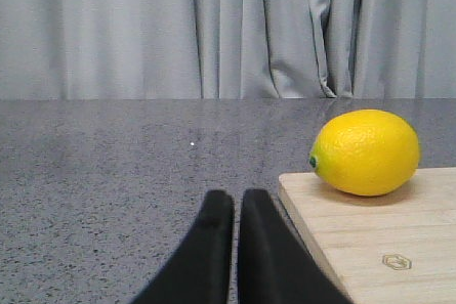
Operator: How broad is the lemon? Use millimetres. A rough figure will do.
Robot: I'd put it at 78 millimeters.
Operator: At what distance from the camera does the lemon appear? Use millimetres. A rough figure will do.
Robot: About 363 millimeters.
